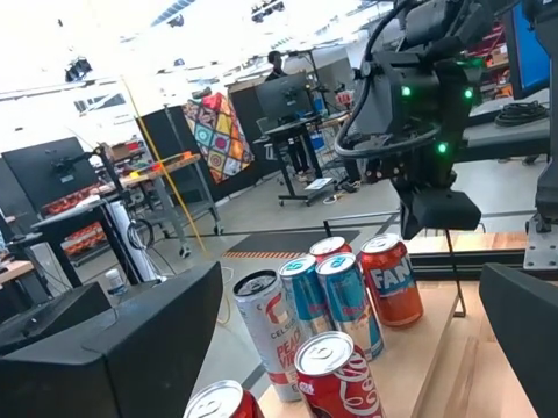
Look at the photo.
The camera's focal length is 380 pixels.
Query: I'd like the distance from the camera to the spot at (x=244, y=189).
(A) 21.0 feet
(B) 10.7 feet
Result: A
Query: I'd like the distance from the camera to the spot at (x=72, y=282).
(A) 19.1 feet
(B) 10.0 feet
Result: B
Query: I'd like the distance from the camera to the spot at (x=263, y=47).
(A) 19.4 feet
(B) 9.6 feet
Result: A
Query: I'd like the distance from the camera to the spot at (x=284, y=253).
(A) 11.0 feet
(B) 5.5 feet
(C) 2.7 feet
(D) 1.4 feet
Result: A
Query: I'd like the distance from the camera to the spot at (x=508, y=218).
(A) 8.4 feet
(B) 15.0 feet
Result: A
